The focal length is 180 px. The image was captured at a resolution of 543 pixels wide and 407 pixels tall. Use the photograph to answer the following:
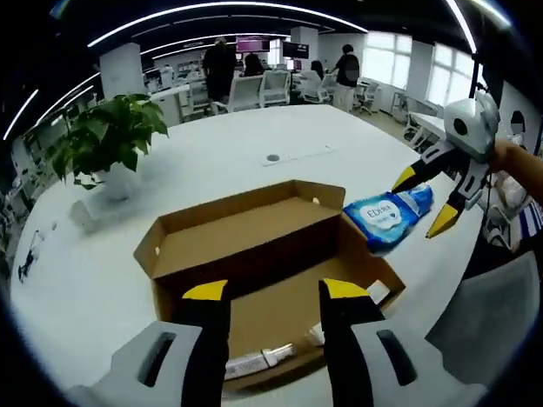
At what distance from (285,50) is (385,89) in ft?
9.917

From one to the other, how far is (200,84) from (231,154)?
2.662 m

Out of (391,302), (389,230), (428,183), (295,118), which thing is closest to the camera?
(391,302)

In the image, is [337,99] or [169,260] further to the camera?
[337,99]

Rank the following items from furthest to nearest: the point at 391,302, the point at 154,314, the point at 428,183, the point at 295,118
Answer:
1. the point at 295,118
2. the point at 428,183
3. the point at 154,314
4. the point at 391,302

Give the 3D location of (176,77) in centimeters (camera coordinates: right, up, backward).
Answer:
(-287.5, 371.9, -397.4)

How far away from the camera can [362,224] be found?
31.5 cm

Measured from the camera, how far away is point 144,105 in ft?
1.251

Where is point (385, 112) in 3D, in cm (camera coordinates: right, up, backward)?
(322.5, 256.7, -398.9)

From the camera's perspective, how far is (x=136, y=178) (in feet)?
1.418

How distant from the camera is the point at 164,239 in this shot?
0.968 feet

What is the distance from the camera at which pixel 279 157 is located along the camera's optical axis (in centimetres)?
55.5

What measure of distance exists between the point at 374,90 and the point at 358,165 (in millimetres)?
4742

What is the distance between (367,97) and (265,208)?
191.75 inches

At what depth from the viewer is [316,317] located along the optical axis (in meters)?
0.230

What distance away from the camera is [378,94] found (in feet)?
12.160

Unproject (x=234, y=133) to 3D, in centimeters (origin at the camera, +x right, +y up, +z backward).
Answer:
(-15.3, 28.7, -70.6)

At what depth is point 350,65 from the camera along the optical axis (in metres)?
2.416

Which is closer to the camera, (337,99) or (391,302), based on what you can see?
(391,302)

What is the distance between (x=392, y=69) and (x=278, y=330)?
19.070ft

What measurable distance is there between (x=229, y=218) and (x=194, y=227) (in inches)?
2.82

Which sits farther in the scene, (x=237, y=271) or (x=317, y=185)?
(x=317, y=185)

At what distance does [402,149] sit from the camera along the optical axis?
66.0 cm
